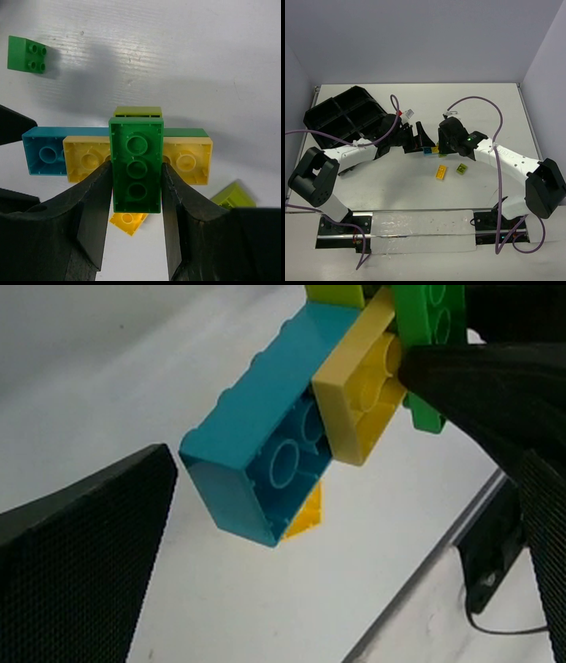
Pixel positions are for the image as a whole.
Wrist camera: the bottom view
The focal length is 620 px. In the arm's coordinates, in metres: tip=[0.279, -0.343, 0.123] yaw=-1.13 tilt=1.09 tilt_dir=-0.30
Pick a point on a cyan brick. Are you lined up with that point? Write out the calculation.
Cyan brick: pixel (266, 444)
Where the gripper would land if it went straight down: (300, 448)
Error right in the image: about -0.013 m
Error up in the image: about 0.004 m
Image right, in the arm's axes = (cos(yaw), sin(yaw)) = (cos(-1.13), sin(-1.13)) = (0.427, -0.904)
Image up, in the arm's axes = (-sin(yaw), cos(yaw)) = (0.904, 0.427)
Move = error right * image right + error up * image up = -0.013 * (0.427, -0.904) + 0.004 * (0.904, 0.427) = (-0.002, 0.013) m
Target = tip + move = (0.279, -0.343) + (-0.002, 0.013) = (0.277, -0.330) m
Length of the move = sqrt((-0.002)^2 + 0.013^2) = 0.013 m
Lined up (within 0.02 m)? 0.013 < 0.02, so yes
